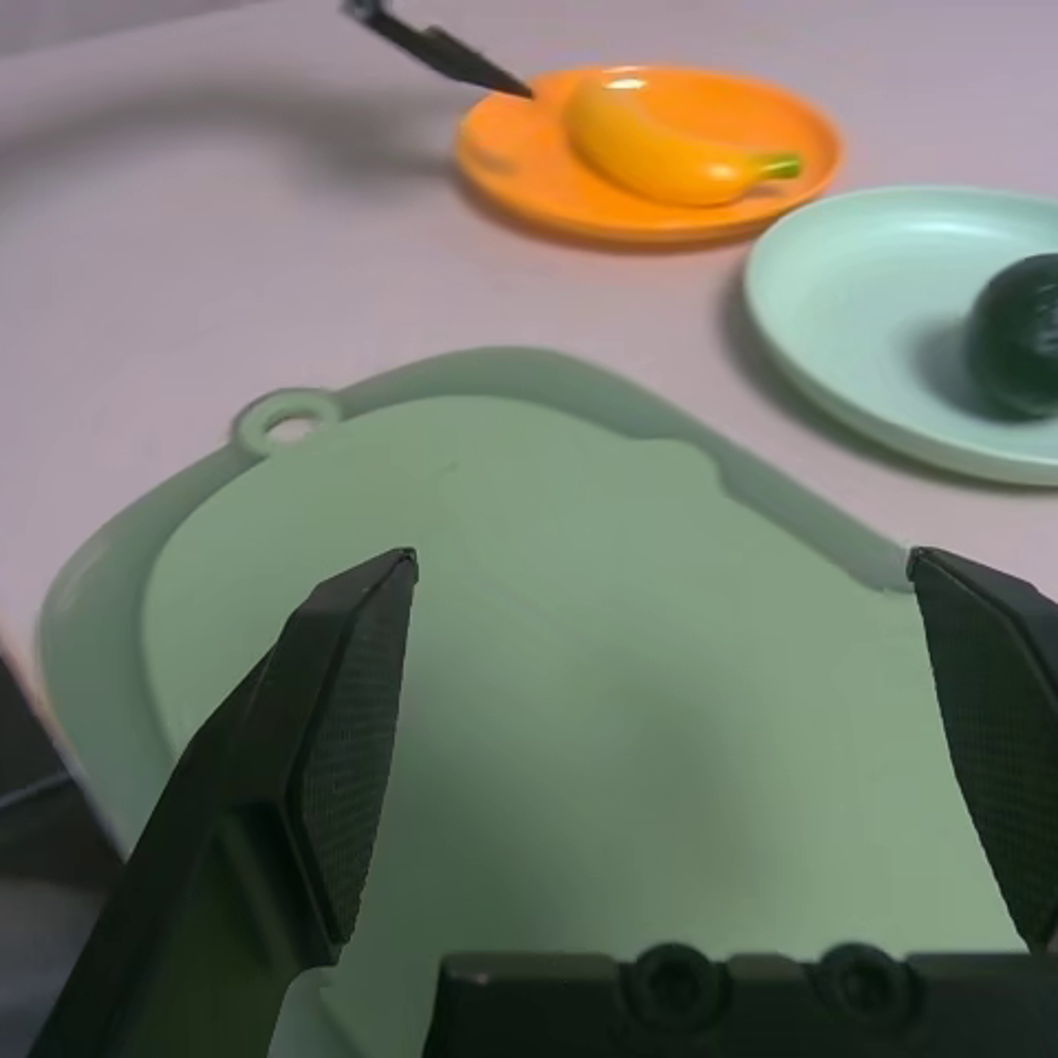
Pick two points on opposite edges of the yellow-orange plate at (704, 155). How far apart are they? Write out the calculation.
True size ≈ 19.5 cm
Edge pixels: (457, 155), (840, 155)
Size in the image = 840 - 457 = 383 px
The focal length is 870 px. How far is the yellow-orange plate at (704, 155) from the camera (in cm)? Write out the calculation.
Distance = focal length · true size / size in the image = 870 · 19.5 / 383 = 44.3 cm
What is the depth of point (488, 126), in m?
0.472
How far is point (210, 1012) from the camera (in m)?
0.073
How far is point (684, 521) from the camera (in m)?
0.276
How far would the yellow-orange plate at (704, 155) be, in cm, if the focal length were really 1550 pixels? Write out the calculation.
Distance = focal length · true size / size in the image = 1550 · 19.5 / 383 = 78.9 cm
